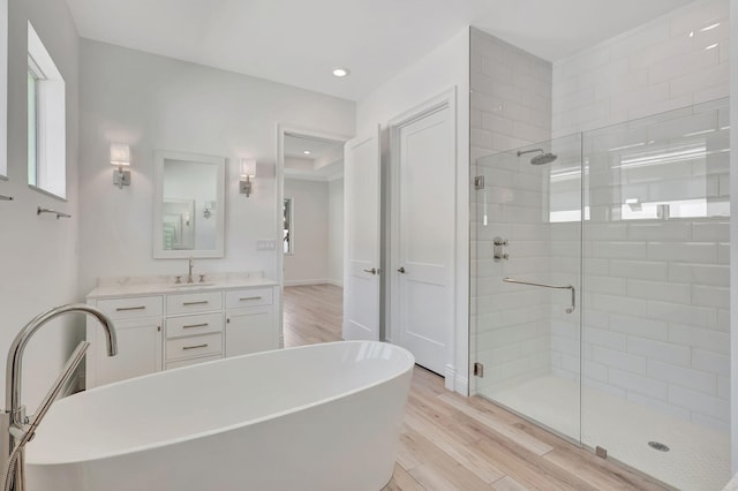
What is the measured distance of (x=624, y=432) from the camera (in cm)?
214

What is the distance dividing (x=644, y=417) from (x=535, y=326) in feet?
2.90

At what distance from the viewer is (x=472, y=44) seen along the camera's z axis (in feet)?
8.64

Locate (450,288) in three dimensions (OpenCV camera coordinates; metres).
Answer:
(0.64, 0.34, 2.80)

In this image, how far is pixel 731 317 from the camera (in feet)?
4.68

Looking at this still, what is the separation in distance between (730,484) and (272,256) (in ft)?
11.0

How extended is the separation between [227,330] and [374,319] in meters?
1.33

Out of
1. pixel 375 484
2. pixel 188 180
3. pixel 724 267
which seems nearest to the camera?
pixel 375 484

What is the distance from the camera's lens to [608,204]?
2.56 meters

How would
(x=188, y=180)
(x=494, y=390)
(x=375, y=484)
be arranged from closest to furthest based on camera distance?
(x=375, y=484), (x=494, y=390), (x=188, y=180)

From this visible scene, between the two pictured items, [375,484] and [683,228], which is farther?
[683,228]

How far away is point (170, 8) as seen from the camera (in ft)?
8.04

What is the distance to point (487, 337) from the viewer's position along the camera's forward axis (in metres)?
2.74

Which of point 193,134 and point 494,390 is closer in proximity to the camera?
point 494,390

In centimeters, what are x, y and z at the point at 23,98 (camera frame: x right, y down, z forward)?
(-160, -68, 164)

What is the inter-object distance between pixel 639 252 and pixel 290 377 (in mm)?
2513

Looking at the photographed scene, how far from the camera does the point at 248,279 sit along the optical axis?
3.40 metres

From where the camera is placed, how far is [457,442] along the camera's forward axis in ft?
6.77

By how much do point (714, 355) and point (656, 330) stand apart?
0.31 m

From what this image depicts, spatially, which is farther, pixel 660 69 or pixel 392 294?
pixel 392 294

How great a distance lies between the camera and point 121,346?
2547 mm

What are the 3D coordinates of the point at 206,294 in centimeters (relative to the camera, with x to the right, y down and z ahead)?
(-131, 40, 287)

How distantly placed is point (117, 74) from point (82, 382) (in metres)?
2.46
